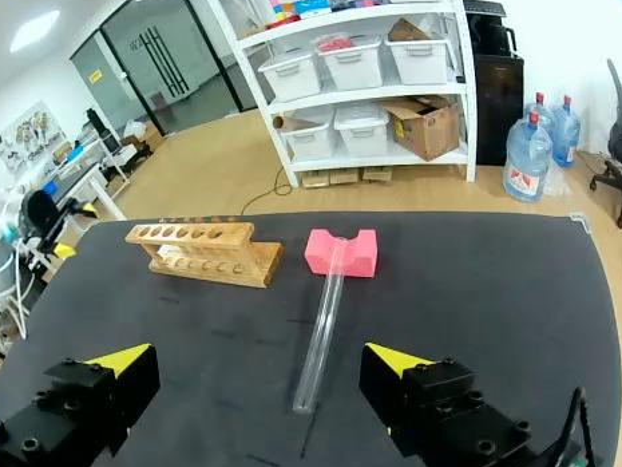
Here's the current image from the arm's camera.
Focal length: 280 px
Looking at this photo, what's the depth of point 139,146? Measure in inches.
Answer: Somewhere near 131.9 in.
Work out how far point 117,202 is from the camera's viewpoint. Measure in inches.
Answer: Point 117,202 sits about 108.4 in away.
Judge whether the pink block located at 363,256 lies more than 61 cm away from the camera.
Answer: no
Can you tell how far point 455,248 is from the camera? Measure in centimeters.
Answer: 32.8 cm, roughly.
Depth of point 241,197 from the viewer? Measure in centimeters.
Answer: Close to 198.4 cm.
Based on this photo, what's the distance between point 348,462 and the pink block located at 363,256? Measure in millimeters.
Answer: About 215 mm.
